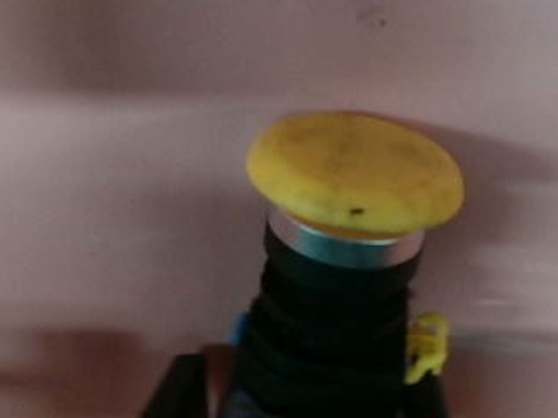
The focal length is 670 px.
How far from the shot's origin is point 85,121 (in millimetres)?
147

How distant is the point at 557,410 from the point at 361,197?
8.0 cm

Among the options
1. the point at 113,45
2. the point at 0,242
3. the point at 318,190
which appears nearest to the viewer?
the point at 318,190

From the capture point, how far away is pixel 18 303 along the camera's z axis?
171 millimetres

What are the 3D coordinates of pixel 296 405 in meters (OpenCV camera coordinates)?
(0.004, 0.037, 0.131)

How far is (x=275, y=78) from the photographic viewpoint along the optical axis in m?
0.134

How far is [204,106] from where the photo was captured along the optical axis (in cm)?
14.0

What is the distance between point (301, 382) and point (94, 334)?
0.064 metres

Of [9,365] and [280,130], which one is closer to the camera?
[280,130]

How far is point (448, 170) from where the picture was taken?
122 millimetres

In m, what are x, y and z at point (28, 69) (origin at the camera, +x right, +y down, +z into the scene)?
(-0.053, -0.030, 0.145)

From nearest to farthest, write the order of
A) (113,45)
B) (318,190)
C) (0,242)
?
(318,190) < (113,45) < (0,242)

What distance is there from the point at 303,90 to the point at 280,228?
3.0 centimetres

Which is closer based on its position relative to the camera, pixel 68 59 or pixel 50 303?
pixel 68 59

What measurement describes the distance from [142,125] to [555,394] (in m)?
0.111

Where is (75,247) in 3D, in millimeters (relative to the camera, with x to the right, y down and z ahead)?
(-47, 9, 161)

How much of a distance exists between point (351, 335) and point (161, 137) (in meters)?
0.058

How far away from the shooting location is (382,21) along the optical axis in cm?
12.5

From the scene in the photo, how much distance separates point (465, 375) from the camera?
15.5 cm

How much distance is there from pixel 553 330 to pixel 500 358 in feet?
0.045

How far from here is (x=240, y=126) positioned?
0.140 m

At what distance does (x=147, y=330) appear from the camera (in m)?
0.167
